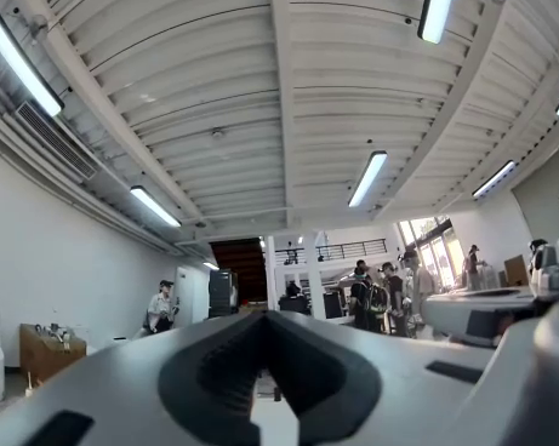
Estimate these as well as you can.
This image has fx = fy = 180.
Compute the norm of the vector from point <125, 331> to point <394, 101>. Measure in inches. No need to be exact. 207 in
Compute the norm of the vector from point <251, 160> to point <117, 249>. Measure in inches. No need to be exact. 117 in
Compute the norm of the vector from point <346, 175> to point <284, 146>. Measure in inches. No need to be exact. 48 in
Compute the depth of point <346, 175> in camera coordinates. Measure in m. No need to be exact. 2.65 m
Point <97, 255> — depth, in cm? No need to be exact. 218 cm
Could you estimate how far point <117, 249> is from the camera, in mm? 2632 mm
